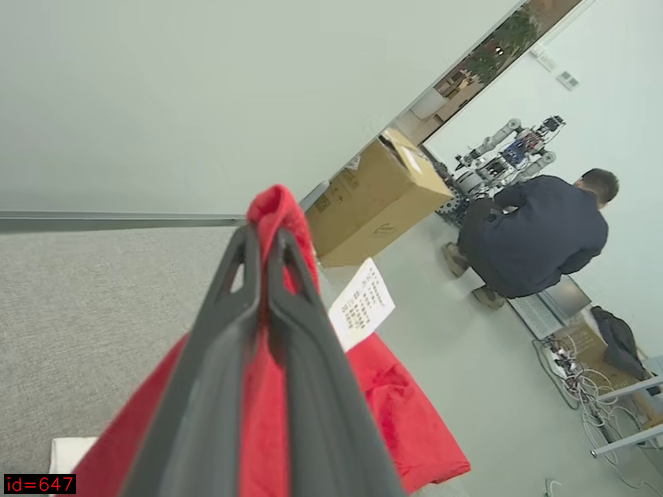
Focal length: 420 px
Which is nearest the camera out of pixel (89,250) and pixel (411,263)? I'd say pixel (89,250).
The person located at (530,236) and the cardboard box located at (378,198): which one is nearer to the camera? The cardboard box is in front.
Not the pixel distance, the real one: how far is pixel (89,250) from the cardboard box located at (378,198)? It comes to 96 centimeters.
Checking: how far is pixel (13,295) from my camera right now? 24 centimeters from the camera.
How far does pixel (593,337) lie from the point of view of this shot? It's 311 centimeters away.
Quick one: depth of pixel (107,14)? Roughly 42 centimeters.
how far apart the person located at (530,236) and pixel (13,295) Roughly 227 centimeters.
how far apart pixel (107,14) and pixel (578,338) Close to 341 centimeters.
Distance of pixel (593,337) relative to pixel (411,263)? I get 162 centimeters.
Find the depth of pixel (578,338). Looks like 315 centimeters.
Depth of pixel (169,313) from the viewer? It's roughly 33 centimeters from the lens.
